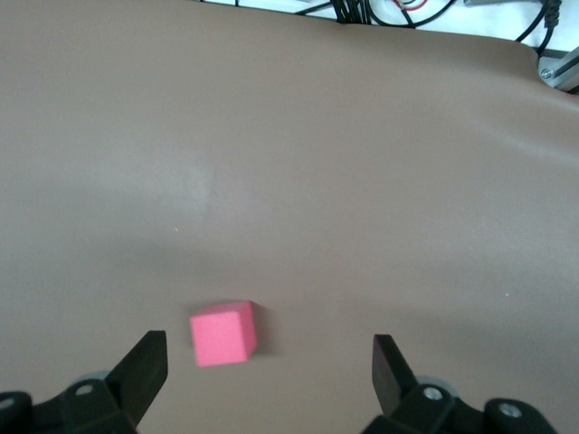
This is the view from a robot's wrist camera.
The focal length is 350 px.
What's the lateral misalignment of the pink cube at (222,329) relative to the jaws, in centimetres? left by 7.2 centimetres
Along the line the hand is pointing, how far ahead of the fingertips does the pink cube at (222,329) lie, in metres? 0.239 metres
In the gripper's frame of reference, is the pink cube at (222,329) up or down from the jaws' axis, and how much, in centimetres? down by 8.6 centimetres
